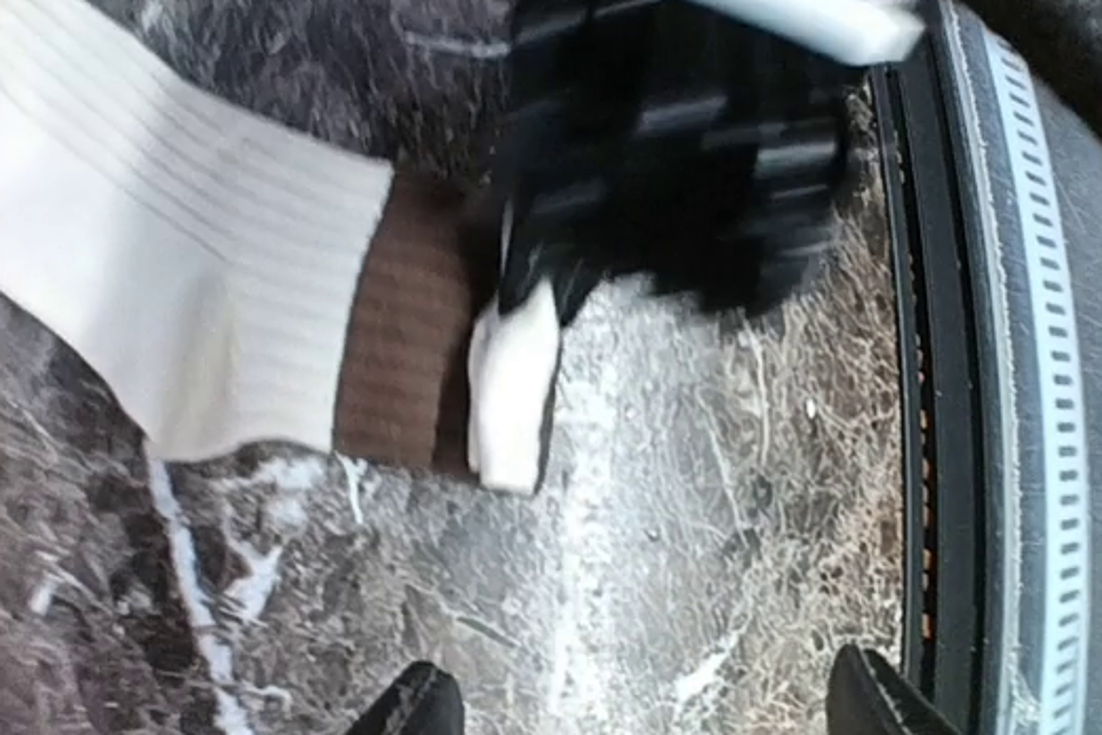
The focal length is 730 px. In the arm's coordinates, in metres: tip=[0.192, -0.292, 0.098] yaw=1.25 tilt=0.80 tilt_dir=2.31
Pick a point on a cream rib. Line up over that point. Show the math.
Cream rib: at (180, 233)
Going straight down, the gripper lands at: (487, 607)
Error right in the picture ≈ -0.083 m
Error up in the picture ≈ 0.088 m
Picture right, in the arm's axes = (cos(yaw), sin(yaw)) = (cos(1.25), sin(1.25)) = (0.315, 0.949)
Picture up, in the arm's axes = (-sin(yaw), cos(yaw)) = (-0.949, 0.315)
Move = error right · picture right + error up · picture up = -0.083 · (0.315, 0.949) + 0.088 · (-0.949, 0.315) = (-0.110, -0.051) m
New position = tip + move = (0.192, -0.292) + (-0.110, -0.051) = (0.082, -0.343) m
Distance to move = √((-0.110)² + (-0.051)²) = 0.121 m
Lined up already (within 0.02 m)? 0.121 ≥ 0.02, so no
